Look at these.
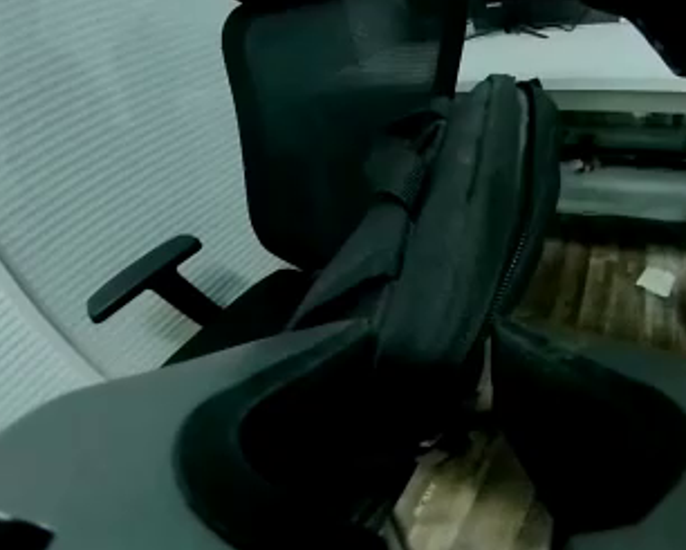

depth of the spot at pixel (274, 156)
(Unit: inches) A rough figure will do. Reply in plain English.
I'd say 25 in.
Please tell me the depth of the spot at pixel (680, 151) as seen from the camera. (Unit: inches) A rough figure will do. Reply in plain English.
It's roughly 40 in from the lens.
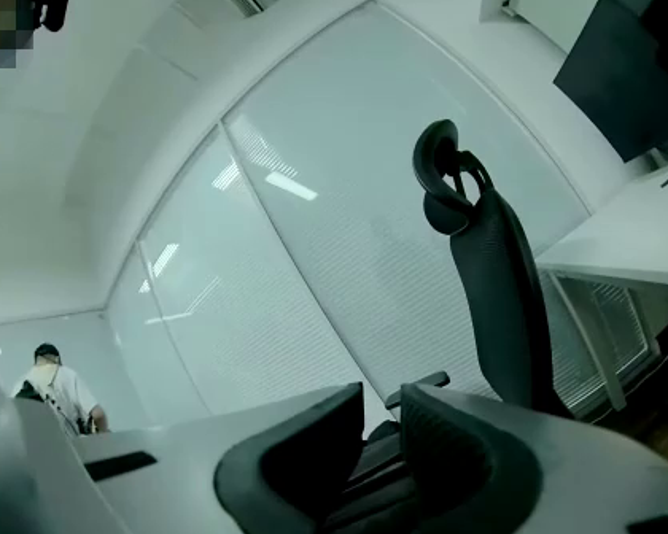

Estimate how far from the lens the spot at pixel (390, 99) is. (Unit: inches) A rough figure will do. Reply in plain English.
Roughly 38 in.
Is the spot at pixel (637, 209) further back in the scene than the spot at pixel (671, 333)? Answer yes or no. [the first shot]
yes
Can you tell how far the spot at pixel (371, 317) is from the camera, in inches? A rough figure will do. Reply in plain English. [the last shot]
Around 40 in.
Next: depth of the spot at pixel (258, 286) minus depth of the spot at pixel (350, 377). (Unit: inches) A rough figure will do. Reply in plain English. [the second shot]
Roughly 8 in farther from the camera.
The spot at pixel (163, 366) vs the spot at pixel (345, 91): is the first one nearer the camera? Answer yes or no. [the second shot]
no
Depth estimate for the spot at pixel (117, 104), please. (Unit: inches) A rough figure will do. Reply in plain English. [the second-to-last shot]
Around 27 in.
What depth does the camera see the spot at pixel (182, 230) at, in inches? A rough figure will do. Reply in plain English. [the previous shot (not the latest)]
35 in, roughly.
